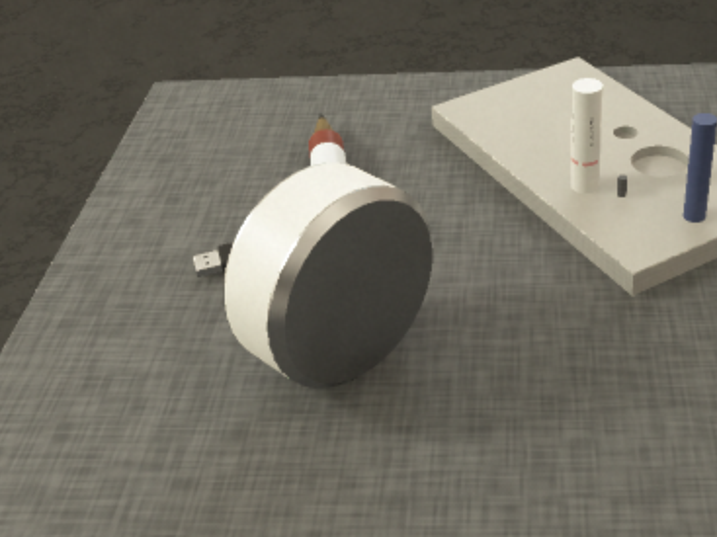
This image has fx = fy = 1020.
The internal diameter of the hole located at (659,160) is 1 in.
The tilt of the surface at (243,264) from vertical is 35 deg.
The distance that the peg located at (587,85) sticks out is 2 in.
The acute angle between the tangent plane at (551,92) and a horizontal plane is 0 deg.
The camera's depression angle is 37 deg.
